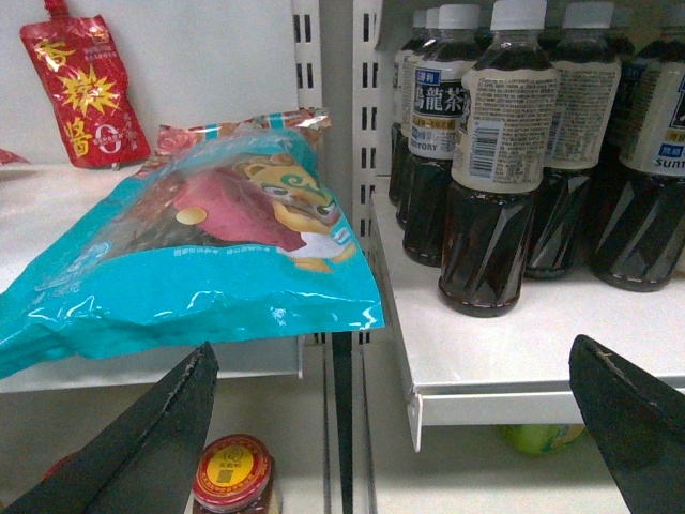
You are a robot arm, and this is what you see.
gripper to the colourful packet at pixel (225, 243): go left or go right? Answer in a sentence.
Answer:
To reach the colourful packet at pixel (225, 243), the hand has to go left.
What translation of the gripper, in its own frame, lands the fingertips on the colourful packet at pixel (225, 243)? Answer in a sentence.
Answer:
The fingertips will meet the colourful packet at pixel (225, 243) after a gripper-frame move of 7.9 cm left, 4.1 cm down and 13.8 cm forward.
